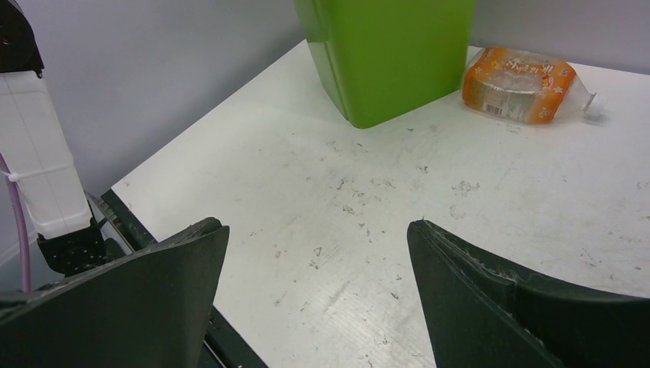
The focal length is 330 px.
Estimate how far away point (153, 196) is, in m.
0.633
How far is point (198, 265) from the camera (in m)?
0.116
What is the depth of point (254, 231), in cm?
51.9
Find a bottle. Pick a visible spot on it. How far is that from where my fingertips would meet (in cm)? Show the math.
Where the fingertips would meet: pixel (315, 224), depth ≈ 14.9 cm
Bottle: pixel (522, 84), depth ≈ 50.0 cm
Ahead = object depth − fingertip depth = 50.0 − 14.9 = 35.1 cm
Right of the fingertips ≈ 30.6 cm
Down from the fingertips ≈ -16.8 cm
Straight-line distance = √(ahead² + right² + down²) = √(35.1² + 30.6² + (-16.8)²) = 49.5 cm
